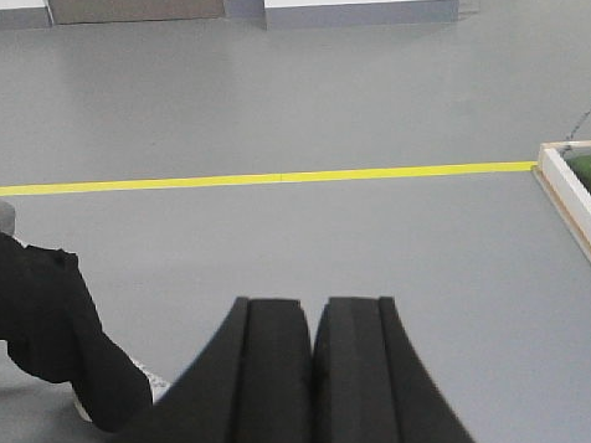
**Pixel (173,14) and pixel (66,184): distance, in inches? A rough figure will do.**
65in

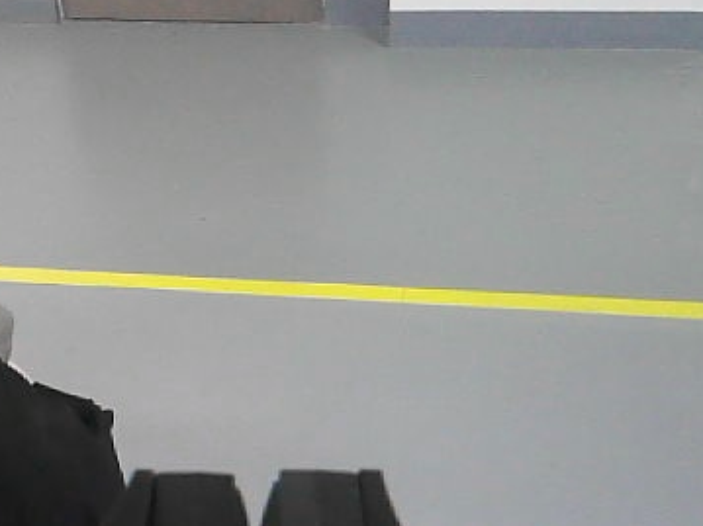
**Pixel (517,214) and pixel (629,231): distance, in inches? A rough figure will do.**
9in

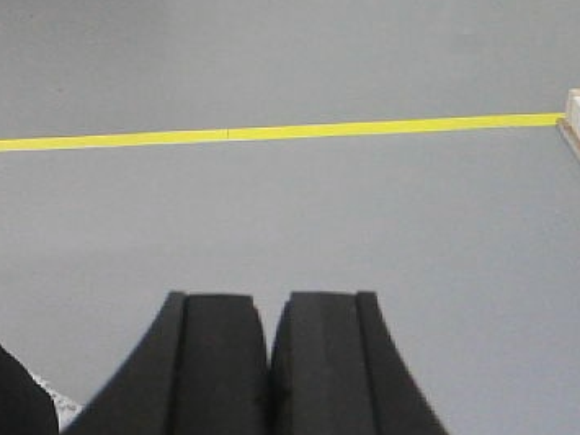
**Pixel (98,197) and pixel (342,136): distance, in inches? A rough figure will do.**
22in

